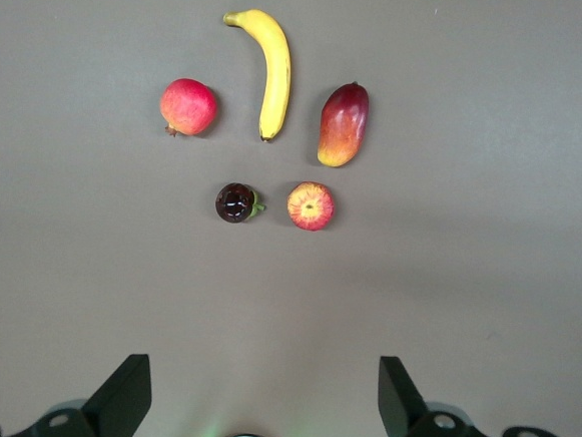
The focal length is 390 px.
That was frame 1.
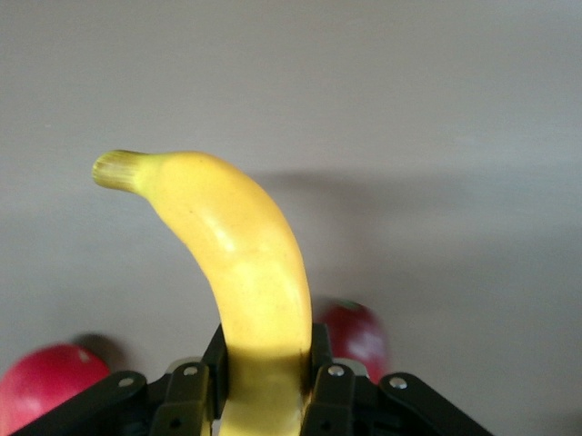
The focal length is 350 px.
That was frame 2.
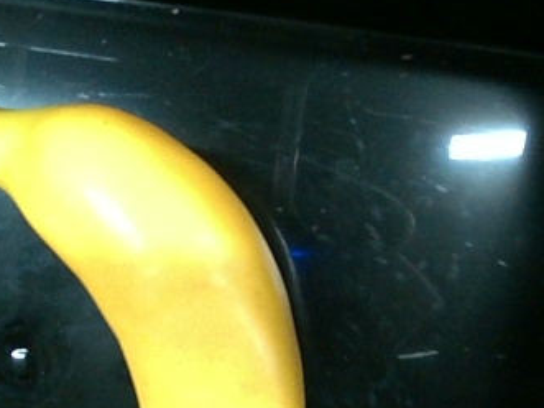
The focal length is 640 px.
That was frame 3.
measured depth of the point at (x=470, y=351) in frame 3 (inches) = 6.7
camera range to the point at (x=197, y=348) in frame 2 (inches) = 12.0
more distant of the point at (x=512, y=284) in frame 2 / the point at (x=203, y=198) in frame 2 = point at (x=512, y=284) in frame 2
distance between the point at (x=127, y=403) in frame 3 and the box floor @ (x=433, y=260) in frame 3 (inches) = 3.7
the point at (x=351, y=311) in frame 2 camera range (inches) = 10.1
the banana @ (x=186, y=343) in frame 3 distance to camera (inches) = 4.9
